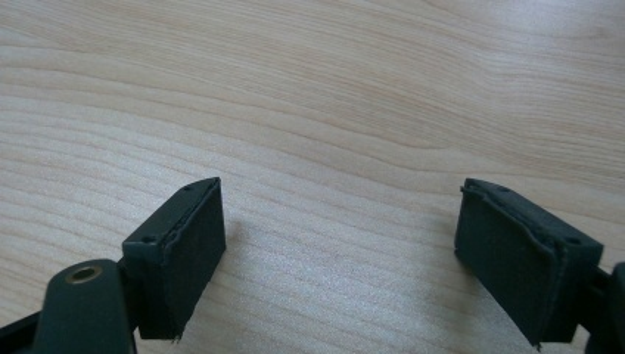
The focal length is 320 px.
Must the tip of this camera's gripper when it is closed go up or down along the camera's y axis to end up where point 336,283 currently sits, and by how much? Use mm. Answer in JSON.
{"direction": "down", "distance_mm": 26}

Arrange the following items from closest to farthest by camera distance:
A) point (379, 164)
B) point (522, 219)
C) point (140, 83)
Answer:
point (522, 219) → point (379, 164) → point (140, 83)

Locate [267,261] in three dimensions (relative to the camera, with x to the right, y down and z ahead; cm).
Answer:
(-1.4, 2.7, 10.2)

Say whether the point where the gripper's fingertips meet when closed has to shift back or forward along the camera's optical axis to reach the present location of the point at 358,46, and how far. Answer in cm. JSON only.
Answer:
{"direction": "forward", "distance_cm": 3.7}

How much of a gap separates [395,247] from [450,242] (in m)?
0.02

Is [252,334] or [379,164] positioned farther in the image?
[379,164]

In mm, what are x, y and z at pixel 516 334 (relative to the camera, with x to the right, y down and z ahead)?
(59, 45, 91)

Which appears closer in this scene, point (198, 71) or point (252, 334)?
point (252, 334)

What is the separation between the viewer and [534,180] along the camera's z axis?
0.12 meters

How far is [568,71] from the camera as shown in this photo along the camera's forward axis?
0.14 m

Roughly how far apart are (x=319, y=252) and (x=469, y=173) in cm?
6.2

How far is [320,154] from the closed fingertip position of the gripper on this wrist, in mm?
18

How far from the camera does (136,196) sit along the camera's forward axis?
0.371ft

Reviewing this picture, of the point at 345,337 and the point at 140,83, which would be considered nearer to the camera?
the point at 345,337

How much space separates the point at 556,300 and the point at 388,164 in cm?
6.7

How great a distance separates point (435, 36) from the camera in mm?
152

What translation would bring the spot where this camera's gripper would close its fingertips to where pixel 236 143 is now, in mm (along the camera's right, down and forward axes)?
(-38, -19, 11)

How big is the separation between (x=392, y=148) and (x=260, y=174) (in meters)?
0.05

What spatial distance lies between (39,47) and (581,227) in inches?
9.31

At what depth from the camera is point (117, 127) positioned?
128mm

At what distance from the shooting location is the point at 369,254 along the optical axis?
4.04 inches

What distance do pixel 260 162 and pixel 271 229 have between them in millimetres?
26

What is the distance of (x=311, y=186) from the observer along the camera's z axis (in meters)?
0.12

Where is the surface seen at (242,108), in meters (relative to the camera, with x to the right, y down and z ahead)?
(-0.029, -0.028, 0.132)

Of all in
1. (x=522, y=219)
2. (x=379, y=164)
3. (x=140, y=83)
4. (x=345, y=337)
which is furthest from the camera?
(x=140, y=83)

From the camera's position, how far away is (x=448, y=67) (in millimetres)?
143

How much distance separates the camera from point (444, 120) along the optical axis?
12.8cm
